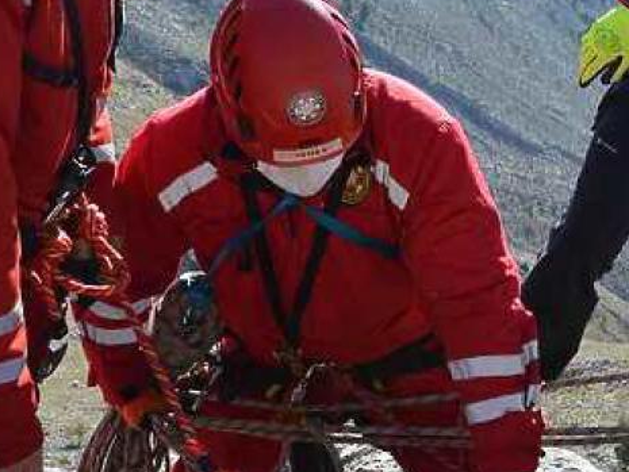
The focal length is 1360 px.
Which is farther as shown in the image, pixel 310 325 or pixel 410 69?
pixel 410 69

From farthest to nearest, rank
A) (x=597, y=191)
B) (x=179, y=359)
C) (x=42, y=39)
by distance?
(x=597, y=191) → (x=179, y=359) → (x=42, y=39)

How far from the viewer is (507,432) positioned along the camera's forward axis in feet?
14.0

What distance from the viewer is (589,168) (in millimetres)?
5562

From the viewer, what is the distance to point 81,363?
1349 inches

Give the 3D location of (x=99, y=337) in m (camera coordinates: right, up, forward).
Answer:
(-0.71, -0.33, 4.65)

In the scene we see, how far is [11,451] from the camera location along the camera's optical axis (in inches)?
154

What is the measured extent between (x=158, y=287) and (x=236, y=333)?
0.37m

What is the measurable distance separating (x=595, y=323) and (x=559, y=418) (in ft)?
145

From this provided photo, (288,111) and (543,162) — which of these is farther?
(543,162)

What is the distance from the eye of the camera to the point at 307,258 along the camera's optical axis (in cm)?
471

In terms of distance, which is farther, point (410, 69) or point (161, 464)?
point (410, 69)

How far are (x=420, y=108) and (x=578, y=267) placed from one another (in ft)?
4.77

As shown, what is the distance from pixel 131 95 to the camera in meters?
56.4

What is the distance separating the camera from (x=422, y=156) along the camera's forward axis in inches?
173

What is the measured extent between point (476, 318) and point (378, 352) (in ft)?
2.45

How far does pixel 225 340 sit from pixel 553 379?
59.5 inches

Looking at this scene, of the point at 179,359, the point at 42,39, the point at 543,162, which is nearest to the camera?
the point at 42,39

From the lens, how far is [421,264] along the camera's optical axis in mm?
4455

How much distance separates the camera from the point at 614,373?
17.0 feet

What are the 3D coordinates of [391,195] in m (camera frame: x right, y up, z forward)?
(0.25, 0.13, 4.48)

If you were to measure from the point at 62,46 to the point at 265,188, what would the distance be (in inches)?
37.9

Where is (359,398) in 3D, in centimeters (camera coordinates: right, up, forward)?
(17, -60, 507)
